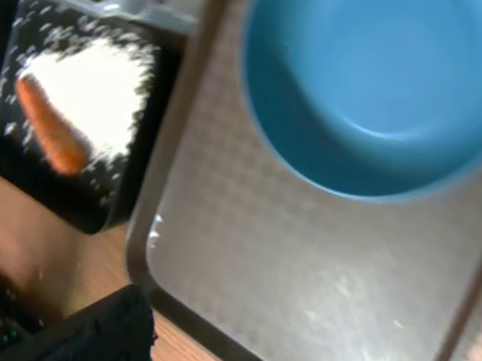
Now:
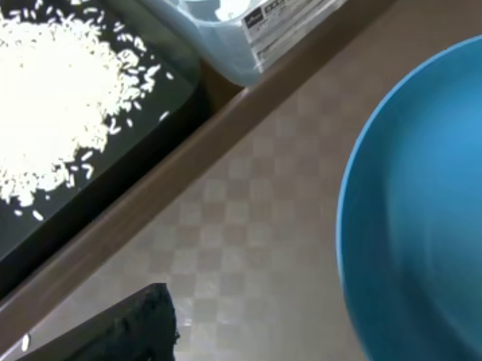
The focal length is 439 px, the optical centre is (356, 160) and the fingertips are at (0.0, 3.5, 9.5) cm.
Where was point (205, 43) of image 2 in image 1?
[152, 24]
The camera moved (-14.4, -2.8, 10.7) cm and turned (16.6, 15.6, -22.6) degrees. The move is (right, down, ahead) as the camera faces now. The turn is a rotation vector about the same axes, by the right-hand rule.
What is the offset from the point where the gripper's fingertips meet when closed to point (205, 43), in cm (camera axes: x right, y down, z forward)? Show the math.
Same point in image 1: (152, 24)
Lens distortion: small
Without the rotation = (152, 24) rotated by (-16.6, -15.6, 22.6) degrees = (62, 45)
Parallax in x = 62 - 205 = -143 px
Pixels from centre = 62 - 356 = -294 px
Depth = (focal length × move right - pixels from centre × move ahead) / parallax = (439 × (-14.4) - (-294) × 10.7) / (-143) = (-6321.6 - (-3145.8)) / (-143) = -3175.8 / (-143) = 22.2 cm
Right of the camera = (x - centre x) × depth / focal length = (205 - 356) × 22.2 / 439 = -7.6 cm
Down from the camera = (y - centre y) × depth / focal length = (43 - 160) × 22.2 / 439 = -5.9 cm
From the fingertips = (right, down, depth) - fingertips = (-7.6, -5.9, 22.2) - (0.0, 3.5, 9.5) = (-7.6, -9.4, 12.7) cm
If I closed now, would that point be between the fingertips? no
